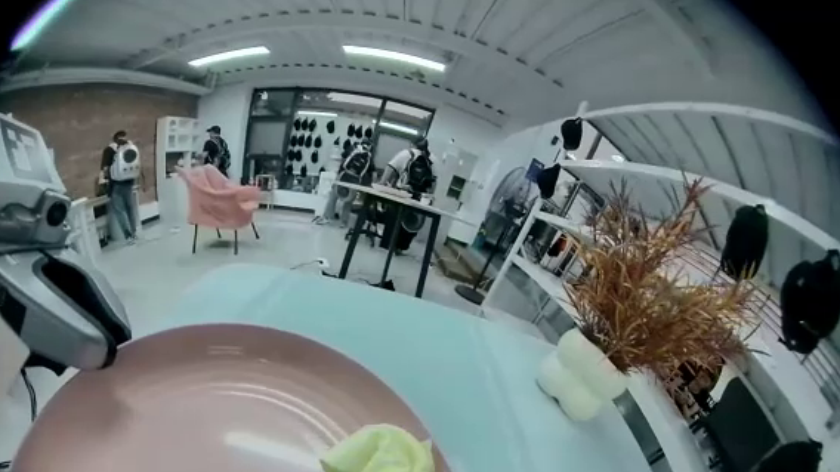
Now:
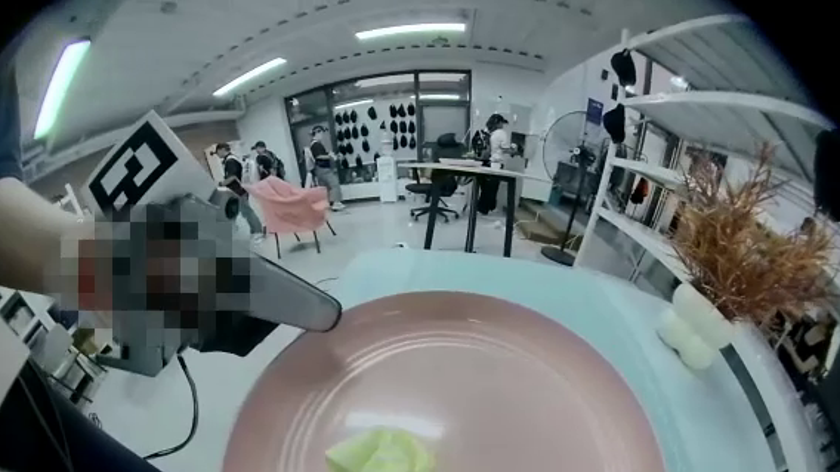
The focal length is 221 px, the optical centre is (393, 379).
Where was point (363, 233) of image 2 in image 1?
[288, 242]
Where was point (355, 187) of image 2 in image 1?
[292, 195]
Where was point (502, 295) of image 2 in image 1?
[349, 332]
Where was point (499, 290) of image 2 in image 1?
[348, 326]
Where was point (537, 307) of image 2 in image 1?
[387, 349]
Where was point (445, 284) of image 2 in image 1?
[288, 314]
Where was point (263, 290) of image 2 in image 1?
moved
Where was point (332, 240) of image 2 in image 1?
[252, 243]
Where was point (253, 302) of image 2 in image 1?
moved
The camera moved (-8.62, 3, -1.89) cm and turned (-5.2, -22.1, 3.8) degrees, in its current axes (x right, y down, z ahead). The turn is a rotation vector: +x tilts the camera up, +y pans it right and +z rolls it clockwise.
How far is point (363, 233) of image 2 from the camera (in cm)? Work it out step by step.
Same point in image 1: (288, 242)
Lens distortion: too large to triangulate
Estimated depth ~ 237.3 cm
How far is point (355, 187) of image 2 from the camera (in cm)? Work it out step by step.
Same point in image 1: (292, 195)
Lens distortion: too large to triangulate
Estimated depth ~ 348.2 cm
